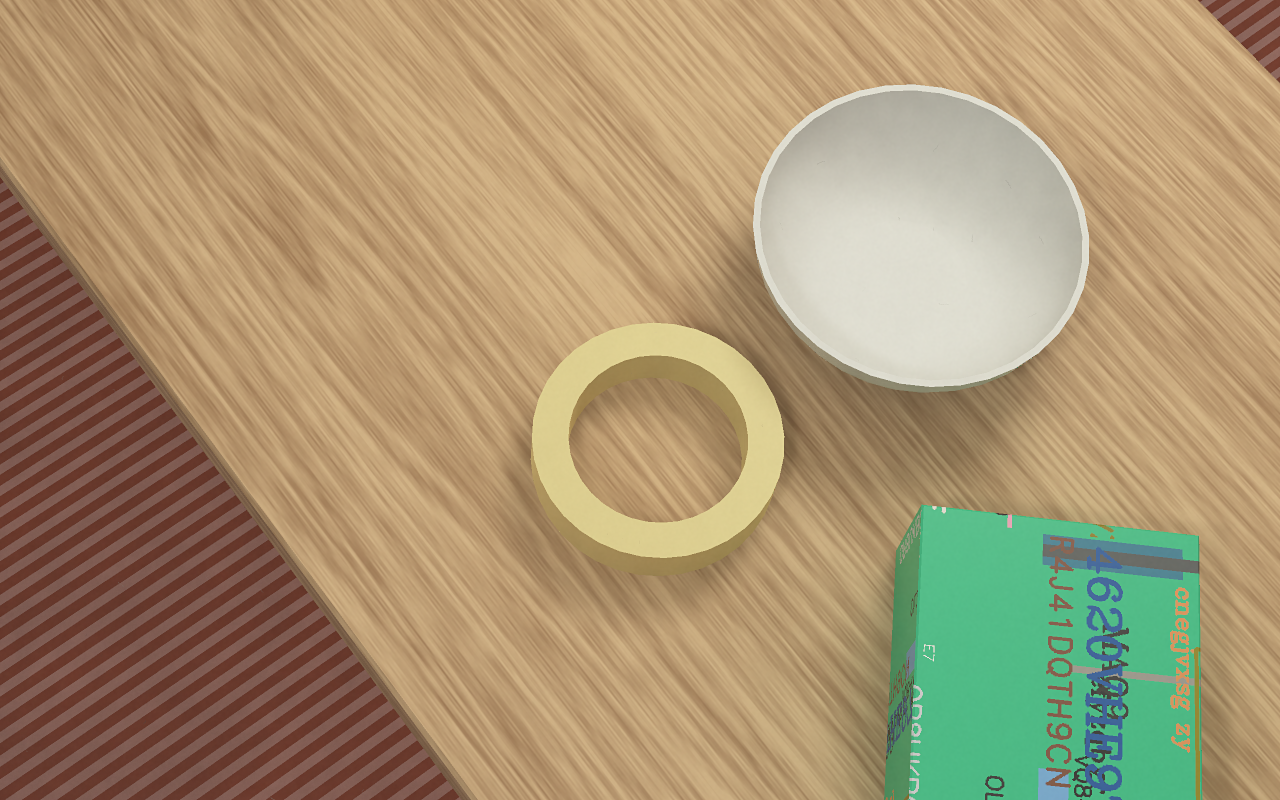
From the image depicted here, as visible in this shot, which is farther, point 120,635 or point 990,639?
point 120,635

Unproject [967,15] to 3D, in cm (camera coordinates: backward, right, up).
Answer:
(-100.7, 15.7, 18.4)

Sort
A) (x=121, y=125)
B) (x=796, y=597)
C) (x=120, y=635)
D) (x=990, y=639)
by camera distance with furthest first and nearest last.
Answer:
(x=120, y=635), (x=121, y=125), (x=796, y=597), (x=990, y=639)

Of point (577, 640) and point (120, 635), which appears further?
point (120, 635)

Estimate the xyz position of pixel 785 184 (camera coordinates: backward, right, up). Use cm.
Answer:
(-93.1, 6.4, 9.6)

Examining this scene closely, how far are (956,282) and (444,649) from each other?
283 mm

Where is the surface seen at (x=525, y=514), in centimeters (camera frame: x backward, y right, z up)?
(-89.3, -4.9, -4.9)

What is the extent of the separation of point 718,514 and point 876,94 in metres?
0.204

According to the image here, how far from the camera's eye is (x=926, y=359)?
927mm

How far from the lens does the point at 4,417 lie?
1.535 meters

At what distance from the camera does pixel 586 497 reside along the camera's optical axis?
0.873 metres

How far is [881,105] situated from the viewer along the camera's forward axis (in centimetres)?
93.7

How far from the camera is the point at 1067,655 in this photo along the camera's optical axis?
82.3cm

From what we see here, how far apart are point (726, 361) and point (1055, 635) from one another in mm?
183

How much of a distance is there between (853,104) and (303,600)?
2.335ft

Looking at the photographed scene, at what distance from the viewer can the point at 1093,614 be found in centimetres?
83.1

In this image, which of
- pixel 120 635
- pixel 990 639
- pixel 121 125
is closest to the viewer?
pixel 990 639

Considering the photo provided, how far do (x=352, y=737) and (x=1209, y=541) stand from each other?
730 millimetres

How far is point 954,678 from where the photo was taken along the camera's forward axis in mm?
817

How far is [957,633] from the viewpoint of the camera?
824 millimetres

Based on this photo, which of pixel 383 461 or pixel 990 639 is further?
pixel 383 461

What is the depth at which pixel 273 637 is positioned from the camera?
1.484 metres

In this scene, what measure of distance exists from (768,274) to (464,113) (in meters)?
0.174
